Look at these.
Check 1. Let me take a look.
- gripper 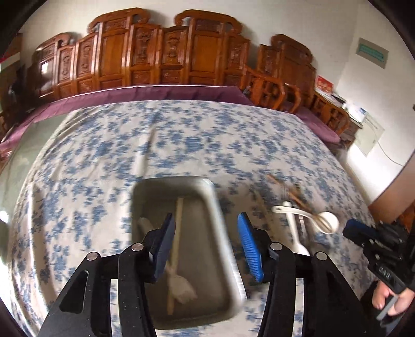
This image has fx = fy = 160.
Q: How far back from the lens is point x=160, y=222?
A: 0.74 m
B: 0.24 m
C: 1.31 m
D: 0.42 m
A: B
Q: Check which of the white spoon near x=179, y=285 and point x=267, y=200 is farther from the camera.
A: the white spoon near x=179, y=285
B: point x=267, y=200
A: B
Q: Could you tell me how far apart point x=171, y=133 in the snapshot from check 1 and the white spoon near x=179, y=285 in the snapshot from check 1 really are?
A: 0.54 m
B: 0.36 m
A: B
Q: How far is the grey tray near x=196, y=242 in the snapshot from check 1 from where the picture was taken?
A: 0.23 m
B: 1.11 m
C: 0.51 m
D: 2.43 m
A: A
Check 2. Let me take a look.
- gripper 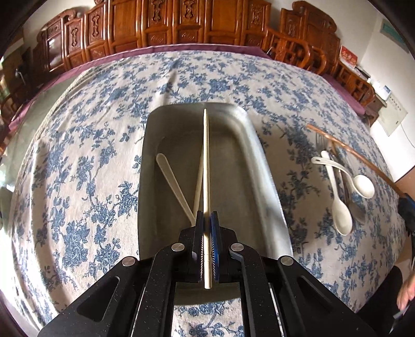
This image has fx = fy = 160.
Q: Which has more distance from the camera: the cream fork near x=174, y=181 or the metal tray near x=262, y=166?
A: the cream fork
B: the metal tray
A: A
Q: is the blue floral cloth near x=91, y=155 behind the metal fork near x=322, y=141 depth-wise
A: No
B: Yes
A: A
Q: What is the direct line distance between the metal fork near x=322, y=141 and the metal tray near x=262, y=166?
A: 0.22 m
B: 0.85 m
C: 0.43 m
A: A
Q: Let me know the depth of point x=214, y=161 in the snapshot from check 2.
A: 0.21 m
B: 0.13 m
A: A
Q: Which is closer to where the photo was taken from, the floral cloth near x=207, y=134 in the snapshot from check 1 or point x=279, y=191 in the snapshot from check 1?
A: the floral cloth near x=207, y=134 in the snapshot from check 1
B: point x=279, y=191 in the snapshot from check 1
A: B
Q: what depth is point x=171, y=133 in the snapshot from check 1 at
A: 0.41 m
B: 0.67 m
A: A
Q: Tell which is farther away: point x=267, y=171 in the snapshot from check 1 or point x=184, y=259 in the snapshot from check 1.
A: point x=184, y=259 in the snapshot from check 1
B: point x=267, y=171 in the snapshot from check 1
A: B
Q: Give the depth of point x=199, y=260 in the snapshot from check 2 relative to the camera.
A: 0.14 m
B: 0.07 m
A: B
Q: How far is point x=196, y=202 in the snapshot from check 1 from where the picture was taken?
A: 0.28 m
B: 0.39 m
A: A
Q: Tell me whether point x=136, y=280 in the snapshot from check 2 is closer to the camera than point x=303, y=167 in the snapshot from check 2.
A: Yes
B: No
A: A
